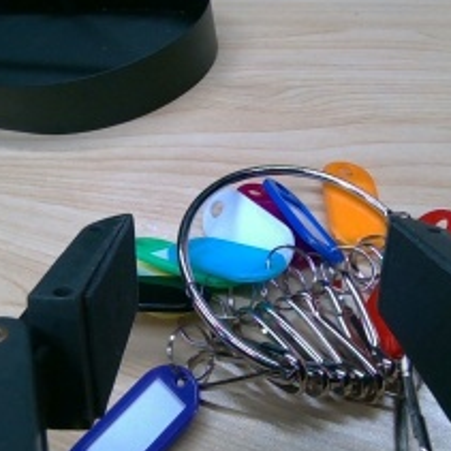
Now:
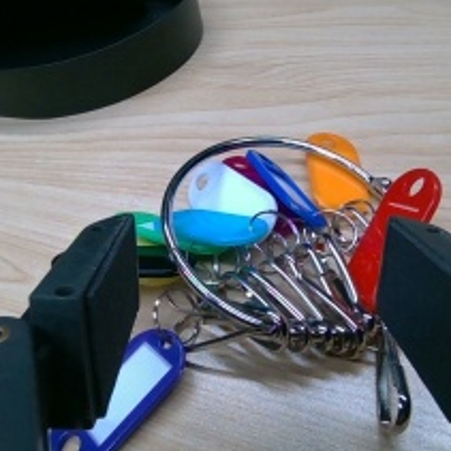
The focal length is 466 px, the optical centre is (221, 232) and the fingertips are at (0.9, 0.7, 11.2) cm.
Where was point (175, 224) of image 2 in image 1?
[191, 254]
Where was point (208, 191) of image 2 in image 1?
[223, 219]
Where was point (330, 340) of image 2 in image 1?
[348, 385]
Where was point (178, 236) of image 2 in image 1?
[193, 267]
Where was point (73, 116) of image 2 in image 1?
[86, 133]
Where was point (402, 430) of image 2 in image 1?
out of view
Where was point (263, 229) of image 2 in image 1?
[281, 265]
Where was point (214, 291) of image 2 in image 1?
[227, 324]
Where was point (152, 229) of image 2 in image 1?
[166, 258]
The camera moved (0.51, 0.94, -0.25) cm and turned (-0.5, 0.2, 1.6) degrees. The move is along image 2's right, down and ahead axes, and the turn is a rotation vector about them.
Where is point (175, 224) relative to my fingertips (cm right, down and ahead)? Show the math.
In image 1: (191, 254)
Lens distortion: small
With the camera's turn undone = (191, 254) rotated by (0.5, -0.2, -1.6) degrees = (190, 251)
Parallax in y = 251 - 224 = 27 px
Pixels from centre = 251 - 232 = 19 px
Depth = (focal length * move down - pixels from centre * move ahead) / parallax = (466 * 0.94 - 19 * (-0.25)) / 27 = (438.04 - (-4.75)) / 27 = 442.79 / 27 = 16.4 cm
Right of the camera = (x - centre x) * depth / focal length = (175 - 221) * 16.4 / 466 = -1.6 cm
Down from the camera = (y - centre y) * depth / focal length = (224 - 232) * 16.4 / 466 = -0.3 cm
From the fingertips = (right, down, depth) - fingertips = (-1.6, -0.3, 16.4) - (0.9, 0.7, 11.2) = (-2.5, -1.0, 5.2) cm
Between the fingers? no
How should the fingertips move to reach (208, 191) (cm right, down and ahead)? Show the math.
In image 1: (223, 219)
Lens distortion: small
With the camera's turn undone = (223, 219) rotated by (0.5, -0.2, -1.6) degrees = (221, 215)
Parallax in y = 215 - 191 = 24 px
Pixels from centre = 215 - 232 = -17 px
Depth = (focal length * move down - pixels from centre * move ahead) / parallax = (466 * 0.94 - (-17) * (-0.25)) / 24 = (438.04 - 4.25) / 24 = 433.79 / 24 = 18.1 cm
Right of the camera = (x - centre x) * depth / focal length = (208 - 221) * 18.1 / 466 = -0.5 cm
Down from the camera = (y - centre y) * depth / focal length = (191 - 232) * 18.1 / 466 = -1.6 cm
From the fingertips = (right, down, depth) - fingertips = (-0.5, -1.6, 18.1) - (0.9, 0.7, 11.2) = (-1.4, -2.3, 6.9) cm
Between the fingers? no
